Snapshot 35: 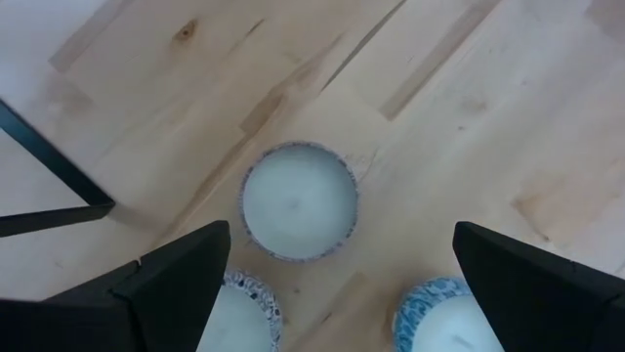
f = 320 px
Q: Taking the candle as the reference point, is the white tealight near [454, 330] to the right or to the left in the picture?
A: right
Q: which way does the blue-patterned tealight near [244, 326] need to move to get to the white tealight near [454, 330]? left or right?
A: right
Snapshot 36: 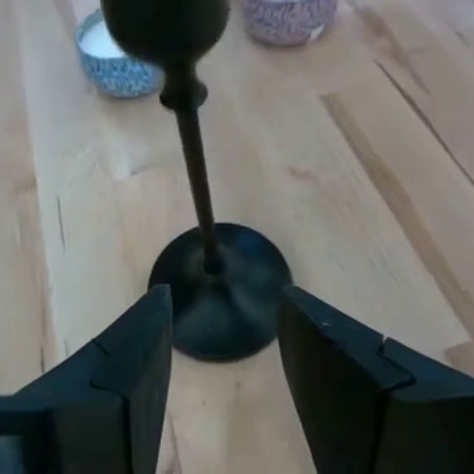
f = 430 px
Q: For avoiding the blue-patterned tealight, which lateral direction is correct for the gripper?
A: right
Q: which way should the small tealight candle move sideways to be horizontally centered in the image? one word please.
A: right
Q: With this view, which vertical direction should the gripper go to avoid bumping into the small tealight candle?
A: down
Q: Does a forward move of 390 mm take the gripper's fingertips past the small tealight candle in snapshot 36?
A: yep
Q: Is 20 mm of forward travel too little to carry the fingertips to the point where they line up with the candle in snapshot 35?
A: yep
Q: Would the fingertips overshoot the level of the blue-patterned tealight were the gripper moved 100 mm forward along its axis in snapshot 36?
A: nope
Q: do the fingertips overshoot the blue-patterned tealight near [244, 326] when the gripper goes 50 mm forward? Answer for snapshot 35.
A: yep
